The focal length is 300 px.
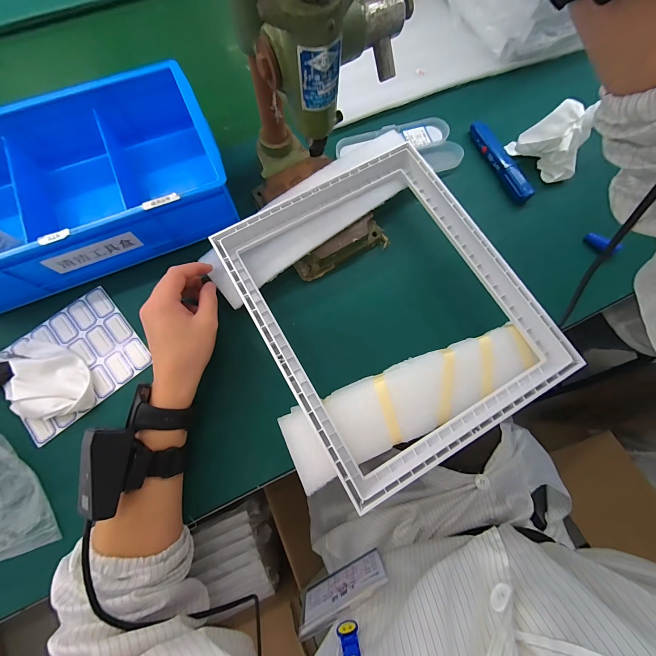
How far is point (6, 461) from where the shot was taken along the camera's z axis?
30.7cm

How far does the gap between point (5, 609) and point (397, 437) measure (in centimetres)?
43.3

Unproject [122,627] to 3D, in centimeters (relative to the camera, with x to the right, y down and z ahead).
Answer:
(-16.6, 24.2, 24.1)

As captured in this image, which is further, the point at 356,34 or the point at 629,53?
the point at 356,34

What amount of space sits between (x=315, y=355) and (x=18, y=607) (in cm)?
40.0

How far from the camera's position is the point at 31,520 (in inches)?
12.27

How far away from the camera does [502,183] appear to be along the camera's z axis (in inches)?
16.95

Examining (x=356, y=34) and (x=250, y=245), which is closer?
(x=356, y=34)

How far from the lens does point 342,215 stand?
370 millimetres

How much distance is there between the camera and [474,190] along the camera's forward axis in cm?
44.4

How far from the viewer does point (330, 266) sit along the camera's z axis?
390 mm

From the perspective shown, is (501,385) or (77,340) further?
(77,340)

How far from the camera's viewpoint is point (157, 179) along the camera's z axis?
0.418m

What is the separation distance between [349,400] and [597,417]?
0.872 metres

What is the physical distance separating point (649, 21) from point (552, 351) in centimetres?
26.8

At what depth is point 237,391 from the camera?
0.351 m

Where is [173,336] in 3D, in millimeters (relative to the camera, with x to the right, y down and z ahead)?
(-151, 9, 291)

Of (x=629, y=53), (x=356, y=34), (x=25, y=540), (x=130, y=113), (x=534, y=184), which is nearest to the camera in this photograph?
(x=629, y=53)

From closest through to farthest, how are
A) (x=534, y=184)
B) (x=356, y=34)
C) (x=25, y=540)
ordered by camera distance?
(x=356, y=34) < (x=25, y=540) < (x=534, y=184)

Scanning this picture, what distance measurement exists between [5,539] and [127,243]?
336 mm

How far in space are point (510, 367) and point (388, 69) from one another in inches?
12.41

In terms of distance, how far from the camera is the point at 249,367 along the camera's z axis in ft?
1.170

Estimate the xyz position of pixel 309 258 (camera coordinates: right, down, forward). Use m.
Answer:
(-0.023, -0.089, 0.384)
